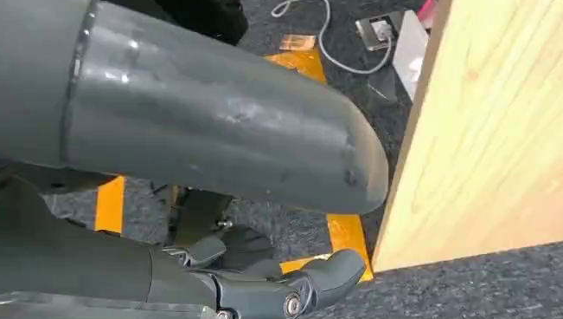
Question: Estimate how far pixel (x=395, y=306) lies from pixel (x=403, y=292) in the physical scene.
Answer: Approx. 29 millimetres.

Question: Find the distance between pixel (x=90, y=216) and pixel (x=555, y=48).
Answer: Approx. 852 millimetres.

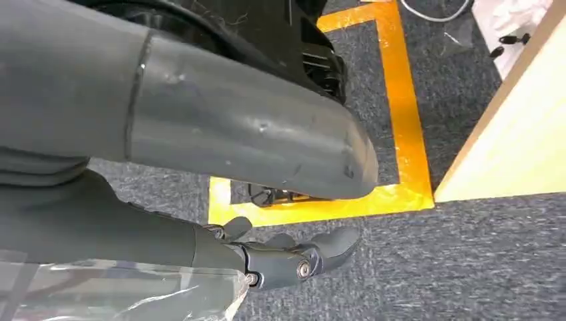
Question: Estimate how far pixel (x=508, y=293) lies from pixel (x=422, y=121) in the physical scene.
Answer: Approx. 392 millimetres.

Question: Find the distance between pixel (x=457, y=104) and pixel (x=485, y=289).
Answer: Approx. 407 millimetres.

